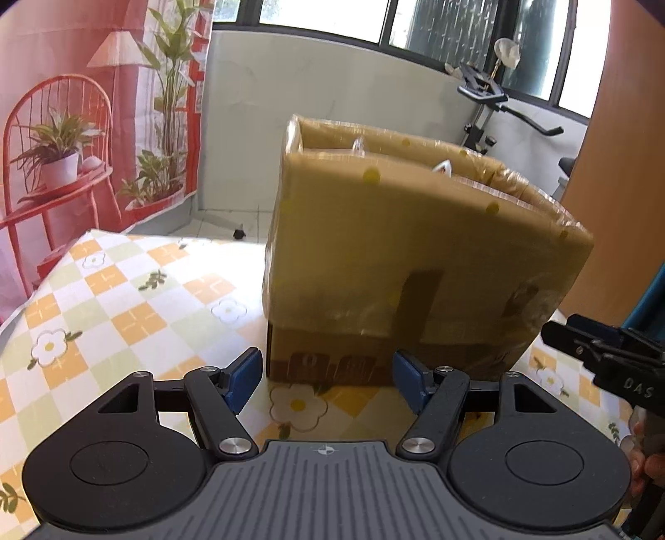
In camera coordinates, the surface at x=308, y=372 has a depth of 28.8cm.
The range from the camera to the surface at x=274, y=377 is 29.2cm.
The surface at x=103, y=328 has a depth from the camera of 29.1cm.
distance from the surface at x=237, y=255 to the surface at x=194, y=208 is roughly 117.8cm
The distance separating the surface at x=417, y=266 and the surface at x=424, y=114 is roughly 163.5cm.
